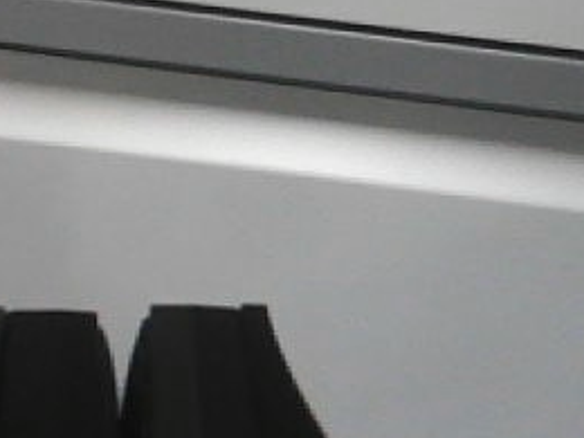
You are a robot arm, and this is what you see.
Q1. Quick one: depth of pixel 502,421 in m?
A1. 0.35

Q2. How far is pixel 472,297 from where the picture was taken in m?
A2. 0.32

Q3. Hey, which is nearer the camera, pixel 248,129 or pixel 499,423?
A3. pixel 248,129

